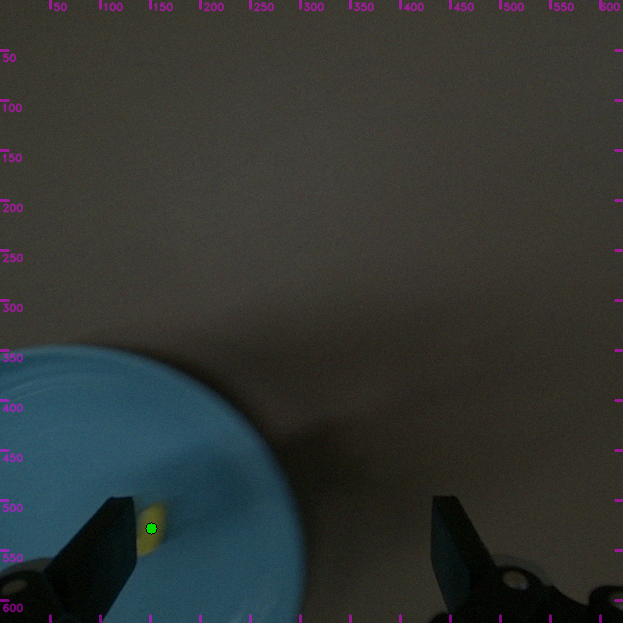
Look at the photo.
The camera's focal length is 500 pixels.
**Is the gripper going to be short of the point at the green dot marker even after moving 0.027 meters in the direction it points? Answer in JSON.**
{"result": true}

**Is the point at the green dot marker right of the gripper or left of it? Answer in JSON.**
{"result": "left"}

